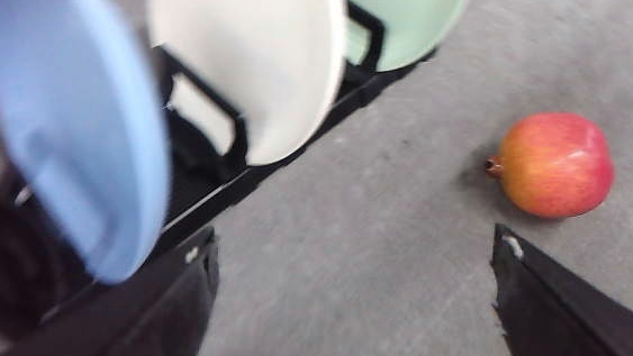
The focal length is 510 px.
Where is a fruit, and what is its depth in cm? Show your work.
Location: (552, 165)
Edges: (516, 204), (595, 126)
Size in the image = √((595 - 516)² + (204 - 126)²) = 111 px
True size ≈ 8.0 cm
Distance from the camera = focal length × true size / size in the image = 510 × 8.0 / 111 = 36.8 cm
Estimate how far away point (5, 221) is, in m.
0.348
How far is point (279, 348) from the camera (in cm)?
32.9
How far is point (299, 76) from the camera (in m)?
0.370
